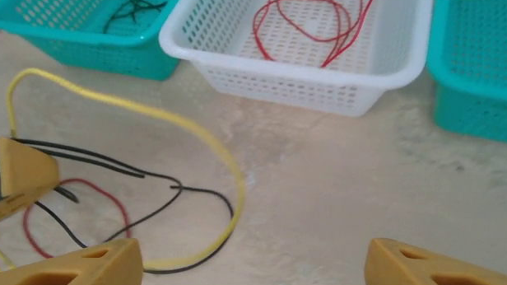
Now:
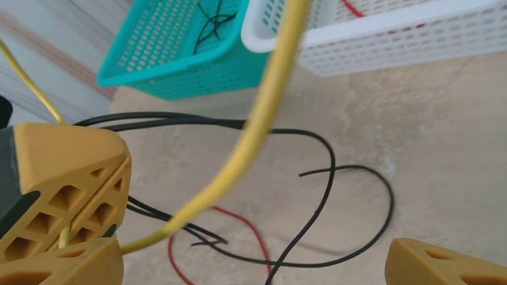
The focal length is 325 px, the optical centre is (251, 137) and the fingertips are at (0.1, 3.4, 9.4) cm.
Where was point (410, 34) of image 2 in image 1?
[291, 83]
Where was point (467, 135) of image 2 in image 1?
[310, 170]
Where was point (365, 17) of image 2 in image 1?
[263, 60]
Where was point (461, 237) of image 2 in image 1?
[284, 243]
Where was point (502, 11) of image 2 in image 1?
[350, 90]
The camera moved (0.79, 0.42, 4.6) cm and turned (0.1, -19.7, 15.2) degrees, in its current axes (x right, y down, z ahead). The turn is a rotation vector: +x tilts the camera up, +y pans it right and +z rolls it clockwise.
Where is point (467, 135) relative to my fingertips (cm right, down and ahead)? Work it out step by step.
Same point in image 1: (310, 170)
Lens distortion: small, but the point shifts too little to triangulate reliably
Depth by eye ≈ 26.4 cm
Right of the camera ≈ 17.8 cm
Down from the camera ≈ -0.1 cm
From the fingertips = (right, down, depth) - fingertips = (17.8, -0.1, 26.4) - (0.1, 3.4, 9.4) = (17.7, -3.5, 17.0) cm
Between the fingers? no
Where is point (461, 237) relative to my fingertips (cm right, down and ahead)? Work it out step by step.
Same point in image 1: (284, 243)
Lens distortion: small, but the point shifts too little to triangulate reliably
Depth by eye ≈ 23.5 cm
Right of the camera = (x - centre x) × depth / focal length = (461 - 251) × 23.5 / 325 = 15.2 cm
Down from the camera = (y - centre y) × depth / focal length = (237 - 137) × 23.5 / 325 = 7.2 cm
From the fingertips = (right, down, depth) - fingertips = (15.2, 7.2, 23.5) - (0.1, 3.4, 9.4) = (15.1, 3.8, 14.1) cm
Between the fingers? no
